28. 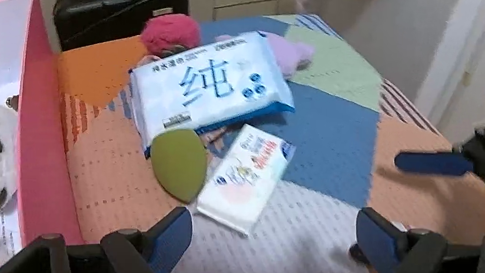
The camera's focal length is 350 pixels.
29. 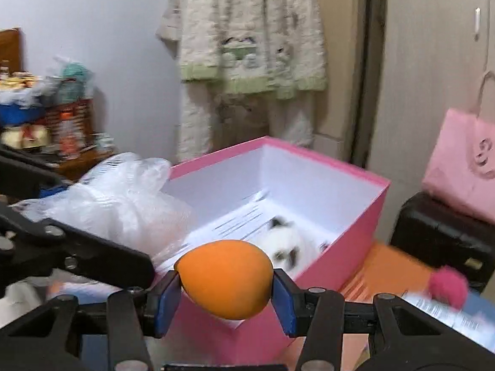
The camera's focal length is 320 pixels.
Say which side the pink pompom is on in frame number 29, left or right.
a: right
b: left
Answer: a
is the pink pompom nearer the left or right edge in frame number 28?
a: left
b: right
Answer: a
